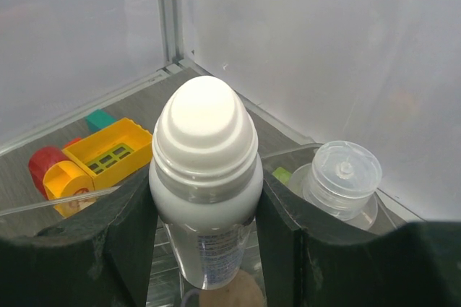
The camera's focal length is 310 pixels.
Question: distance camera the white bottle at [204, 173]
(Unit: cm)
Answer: 10.4

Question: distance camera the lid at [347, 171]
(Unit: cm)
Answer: 12.6

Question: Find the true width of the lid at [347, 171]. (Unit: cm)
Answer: 2.7

